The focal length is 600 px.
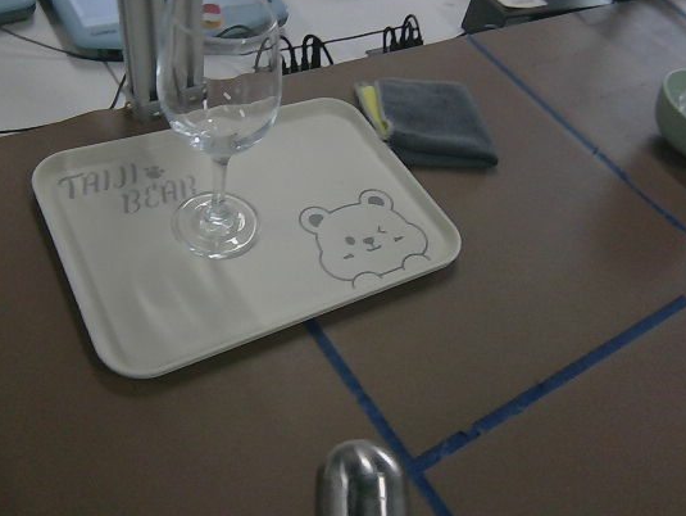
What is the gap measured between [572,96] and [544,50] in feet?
0.307

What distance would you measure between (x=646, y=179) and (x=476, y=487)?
0.407 metres

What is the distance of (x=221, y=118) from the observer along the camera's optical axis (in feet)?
1.213

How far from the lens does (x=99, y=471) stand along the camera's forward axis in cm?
35.5

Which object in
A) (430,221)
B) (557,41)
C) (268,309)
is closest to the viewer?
(268,309)

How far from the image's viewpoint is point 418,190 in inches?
21.54

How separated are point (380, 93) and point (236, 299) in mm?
291

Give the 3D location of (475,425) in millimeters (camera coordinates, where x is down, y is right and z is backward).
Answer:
(118, 93, -426)

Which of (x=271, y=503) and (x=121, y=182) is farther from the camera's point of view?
(x=121, y=182)

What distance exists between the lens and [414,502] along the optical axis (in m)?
0.385

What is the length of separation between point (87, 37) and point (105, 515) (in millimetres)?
599

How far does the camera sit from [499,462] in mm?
413

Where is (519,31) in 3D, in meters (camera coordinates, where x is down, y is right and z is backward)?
(-0.295, 0.230, -0.783)

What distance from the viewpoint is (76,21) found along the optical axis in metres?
0.742

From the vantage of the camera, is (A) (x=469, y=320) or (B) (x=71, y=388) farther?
(A) (x=469, y=320)

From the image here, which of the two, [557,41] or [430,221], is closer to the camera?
[430,221]

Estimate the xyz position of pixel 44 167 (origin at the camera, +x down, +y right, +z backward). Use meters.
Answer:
(-0.074, -0.244, -0.478)

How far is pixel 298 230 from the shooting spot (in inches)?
19.58

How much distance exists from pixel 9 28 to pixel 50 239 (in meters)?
0.450

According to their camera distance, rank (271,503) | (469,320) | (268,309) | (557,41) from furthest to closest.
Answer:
(557,41) → (469,320) → (268,309) → (271,503)

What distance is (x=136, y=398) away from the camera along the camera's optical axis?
38.6 cm

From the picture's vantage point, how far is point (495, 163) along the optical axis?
59.9 centimetres

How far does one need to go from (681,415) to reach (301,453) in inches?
11.72
